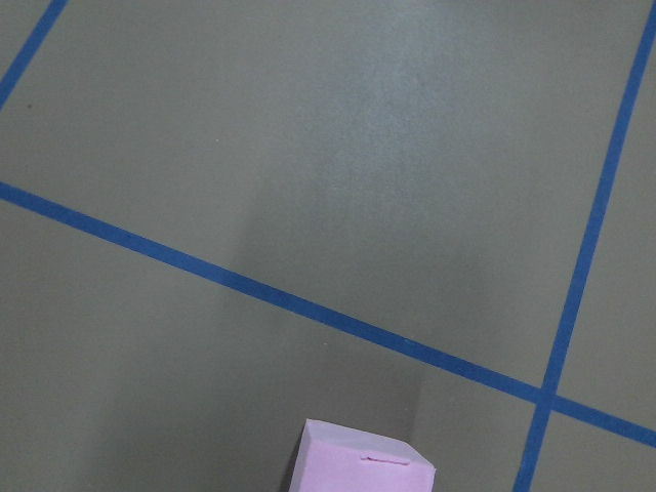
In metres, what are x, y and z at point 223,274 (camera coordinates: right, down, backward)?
(-0.059, 0.017, -0.266)

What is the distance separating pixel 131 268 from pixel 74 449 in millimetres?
97

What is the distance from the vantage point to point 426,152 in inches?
11.42

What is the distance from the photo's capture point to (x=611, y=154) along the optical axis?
0.974 feet

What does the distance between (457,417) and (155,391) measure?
16.3 cm

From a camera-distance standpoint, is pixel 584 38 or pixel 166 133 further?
pixel 584 38

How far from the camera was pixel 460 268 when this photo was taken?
0.275m

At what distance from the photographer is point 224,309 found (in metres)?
0.262

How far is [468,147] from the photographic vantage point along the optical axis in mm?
292

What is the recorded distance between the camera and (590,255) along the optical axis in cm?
28.1

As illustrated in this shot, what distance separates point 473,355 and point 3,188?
0.931 feet

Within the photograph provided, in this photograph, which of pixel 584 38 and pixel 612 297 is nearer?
pixel 612 297

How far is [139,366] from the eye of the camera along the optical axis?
0.253 metres

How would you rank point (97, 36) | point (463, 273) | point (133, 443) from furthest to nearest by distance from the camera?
point (97, 36) → point (463, 273) → point (133, 443)

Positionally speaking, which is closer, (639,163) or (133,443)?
(133,443)

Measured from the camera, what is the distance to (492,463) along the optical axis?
9.92 inches

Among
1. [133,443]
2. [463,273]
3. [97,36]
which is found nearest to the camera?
[133,443]

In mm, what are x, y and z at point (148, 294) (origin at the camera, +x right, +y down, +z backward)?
(-100, 28, -262)

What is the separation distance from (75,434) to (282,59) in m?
0.244

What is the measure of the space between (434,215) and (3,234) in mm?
246

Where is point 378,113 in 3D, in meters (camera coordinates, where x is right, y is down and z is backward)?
(0.031, -0.082, -0.294)

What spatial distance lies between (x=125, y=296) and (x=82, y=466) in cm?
8.8

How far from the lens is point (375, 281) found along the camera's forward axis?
0.270 metres
